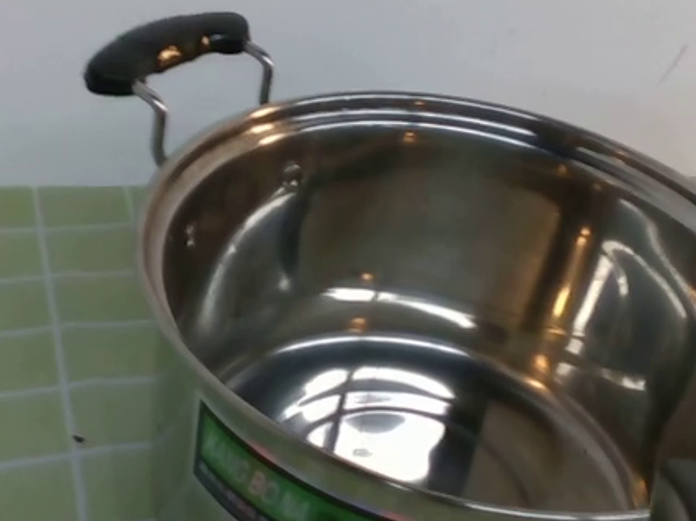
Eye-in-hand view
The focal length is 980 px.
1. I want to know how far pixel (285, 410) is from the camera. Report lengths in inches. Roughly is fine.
18
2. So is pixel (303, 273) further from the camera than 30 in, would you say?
no
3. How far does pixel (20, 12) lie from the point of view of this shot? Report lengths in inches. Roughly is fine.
21
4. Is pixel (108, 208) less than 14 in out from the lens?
no
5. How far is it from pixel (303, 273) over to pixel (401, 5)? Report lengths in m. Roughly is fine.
0.19
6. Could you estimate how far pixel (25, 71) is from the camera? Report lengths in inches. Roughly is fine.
22
